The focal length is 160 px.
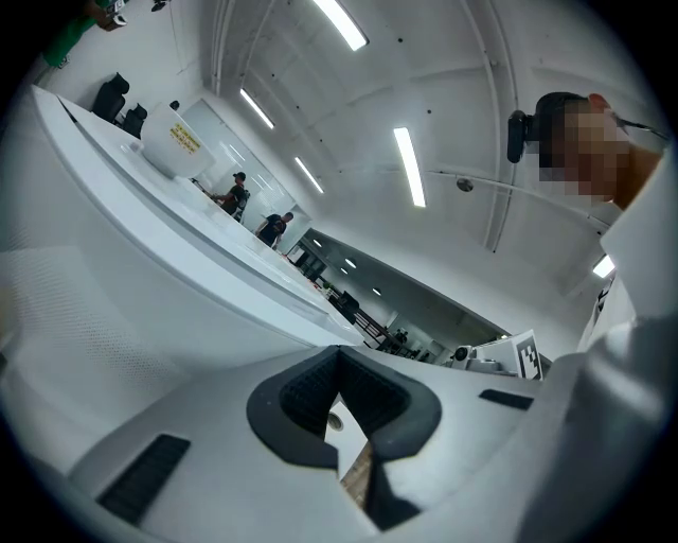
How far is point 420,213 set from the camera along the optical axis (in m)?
3.525

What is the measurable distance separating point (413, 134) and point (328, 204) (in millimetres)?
3967

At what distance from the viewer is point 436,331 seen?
4.457m

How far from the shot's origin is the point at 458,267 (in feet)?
9.177

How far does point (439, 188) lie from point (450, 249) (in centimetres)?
129.9

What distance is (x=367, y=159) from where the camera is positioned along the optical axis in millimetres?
3378

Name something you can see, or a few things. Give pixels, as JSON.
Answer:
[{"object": "microwave", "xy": [159, 277]}]

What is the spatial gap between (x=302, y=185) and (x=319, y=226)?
5.009ft

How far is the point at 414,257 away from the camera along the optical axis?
11.080 feet

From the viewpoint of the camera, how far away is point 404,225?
378.0 cm

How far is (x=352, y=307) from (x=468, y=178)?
2.102 metres

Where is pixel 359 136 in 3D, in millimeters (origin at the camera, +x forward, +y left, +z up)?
(2899, -475, 2897)

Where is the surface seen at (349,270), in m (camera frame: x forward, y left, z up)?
(5.595, -0.390, -0.091)

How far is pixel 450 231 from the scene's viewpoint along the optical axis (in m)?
3.091

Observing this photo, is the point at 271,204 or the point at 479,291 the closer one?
the point at 479,291

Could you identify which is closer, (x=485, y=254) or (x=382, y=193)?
(x=485, y=254)

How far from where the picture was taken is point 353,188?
454.3cm

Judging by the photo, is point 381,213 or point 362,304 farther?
point 362,304
